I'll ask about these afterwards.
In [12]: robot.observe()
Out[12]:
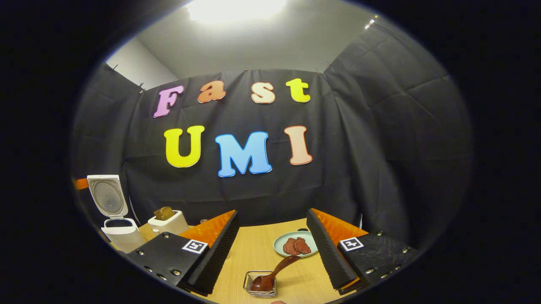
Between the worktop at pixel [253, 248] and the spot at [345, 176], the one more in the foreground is the worktop at pixel [253, 248].
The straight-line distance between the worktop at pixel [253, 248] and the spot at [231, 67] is 309 centimetres.
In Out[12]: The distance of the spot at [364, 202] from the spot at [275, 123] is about 91 centimetres.
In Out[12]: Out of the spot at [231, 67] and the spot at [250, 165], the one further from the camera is the spot at [231, 67].
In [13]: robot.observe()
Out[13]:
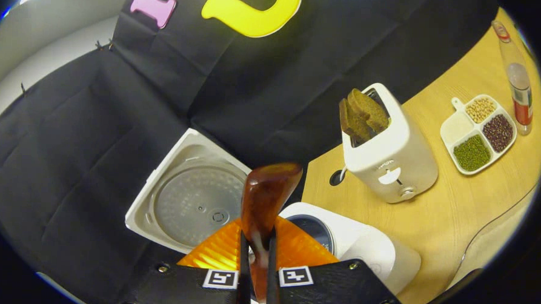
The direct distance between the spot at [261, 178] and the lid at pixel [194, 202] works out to 28 centimetres.
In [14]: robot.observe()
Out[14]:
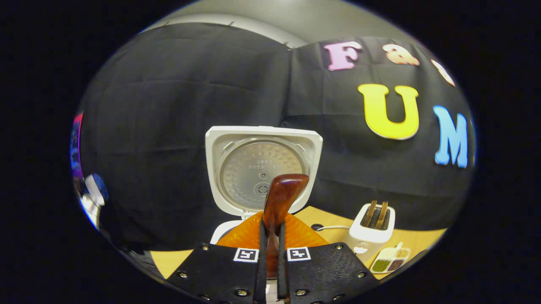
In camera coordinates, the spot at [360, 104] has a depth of 58 centimetres.
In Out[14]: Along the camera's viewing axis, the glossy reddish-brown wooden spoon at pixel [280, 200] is 9 centimetres out.
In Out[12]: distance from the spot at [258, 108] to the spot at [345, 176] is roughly 88 centimetres
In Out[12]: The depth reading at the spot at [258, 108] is 101 centimetres.
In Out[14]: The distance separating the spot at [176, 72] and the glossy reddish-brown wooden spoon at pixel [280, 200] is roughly 82 centimetres.
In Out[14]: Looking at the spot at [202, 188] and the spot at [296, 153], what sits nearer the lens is the spot at [296, 153].
